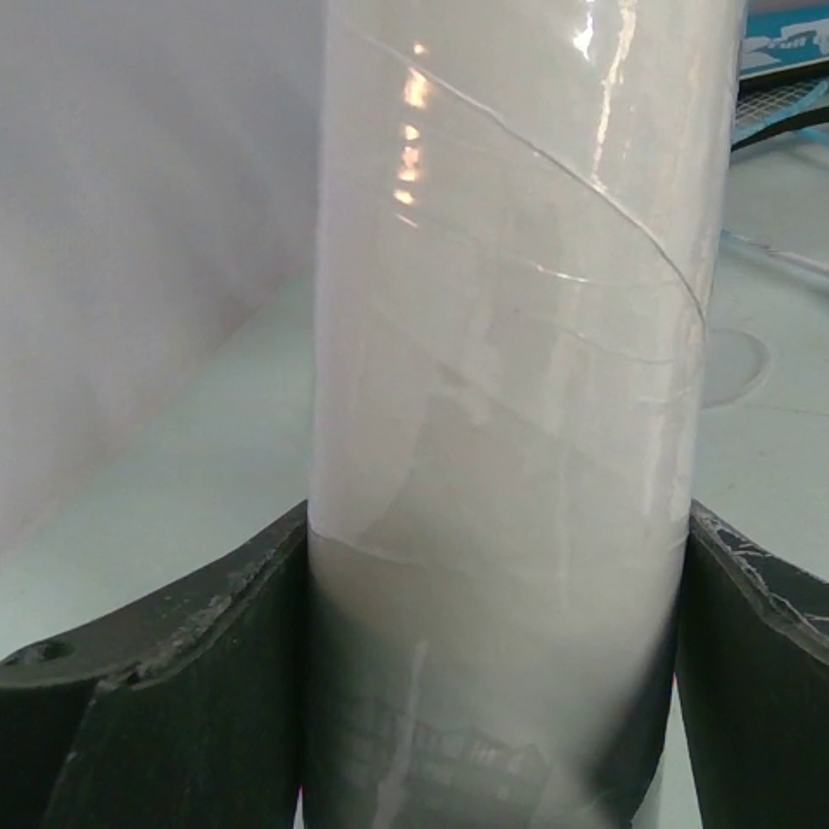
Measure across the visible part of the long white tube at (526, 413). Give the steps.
Physical size ≈ 5.3 cm
Endpoints: (316, 405), (694, 421)
Apparent size = √((694 - 316)² + (421 - 405)²) = 378 px
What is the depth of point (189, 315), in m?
0.69
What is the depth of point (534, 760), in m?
0.10
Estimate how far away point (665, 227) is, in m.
0.10
